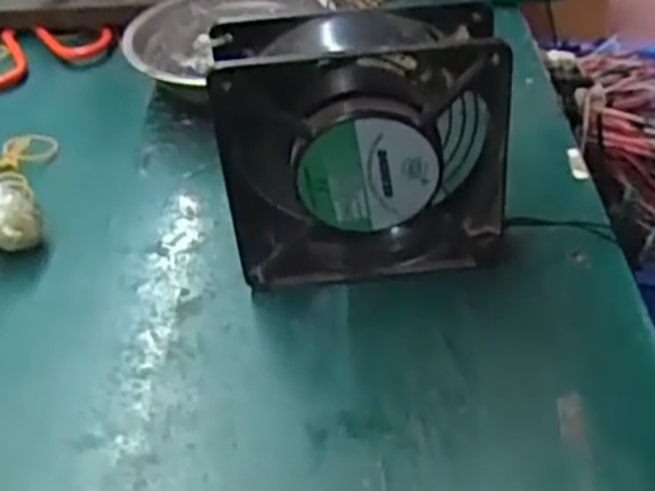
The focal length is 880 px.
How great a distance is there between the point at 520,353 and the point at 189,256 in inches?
6.54

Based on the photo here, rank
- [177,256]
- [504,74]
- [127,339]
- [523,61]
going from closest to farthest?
[504,74] → [127,339] → [177,256] → [523,61]

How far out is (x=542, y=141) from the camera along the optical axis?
46.9 centimetres

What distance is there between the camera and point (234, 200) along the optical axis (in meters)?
0.382

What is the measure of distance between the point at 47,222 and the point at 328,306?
16.5 cm

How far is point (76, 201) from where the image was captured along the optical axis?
47.7 centimetres

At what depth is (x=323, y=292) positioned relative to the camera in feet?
1.324

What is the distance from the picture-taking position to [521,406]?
0.346m

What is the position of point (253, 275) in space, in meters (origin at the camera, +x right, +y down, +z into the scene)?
(-0.033, 0.013, 0.403)

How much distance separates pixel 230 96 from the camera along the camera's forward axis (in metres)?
0.341

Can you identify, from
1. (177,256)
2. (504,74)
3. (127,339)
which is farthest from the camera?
(177,256)

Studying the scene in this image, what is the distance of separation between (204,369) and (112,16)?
33.2cm

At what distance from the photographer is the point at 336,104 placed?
35.4cm

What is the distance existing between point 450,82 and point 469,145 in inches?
2.42

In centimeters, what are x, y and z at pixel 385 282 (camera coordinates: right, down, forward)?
(2.7, 1.7, 40.7)

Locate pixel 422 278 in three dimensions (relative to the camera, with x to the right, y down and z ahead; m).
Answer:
(0.044, 0.015, 0.406)

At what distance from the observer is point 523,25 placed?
0.576m

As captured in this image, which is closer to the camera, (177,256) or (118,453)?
(118,453)

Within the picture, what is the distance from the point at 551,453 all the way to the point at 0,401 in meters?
0.221

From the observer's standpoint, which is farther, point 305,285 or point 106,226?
point 106,226

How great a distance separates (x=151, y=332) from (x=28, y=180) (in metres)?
0.150

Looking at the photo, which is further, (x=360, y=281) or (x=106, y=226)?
(x=106, y=226)

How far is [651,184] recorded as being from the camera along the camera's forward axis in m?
1.046
